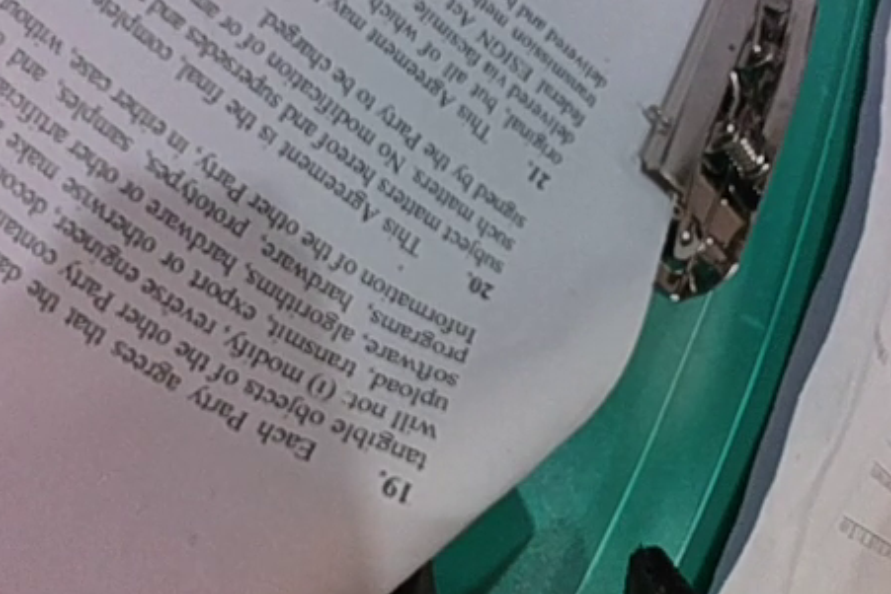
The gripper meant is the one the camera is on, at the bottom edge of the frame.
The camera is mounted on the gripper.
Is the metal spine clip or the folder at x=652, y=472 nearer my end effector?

the folder

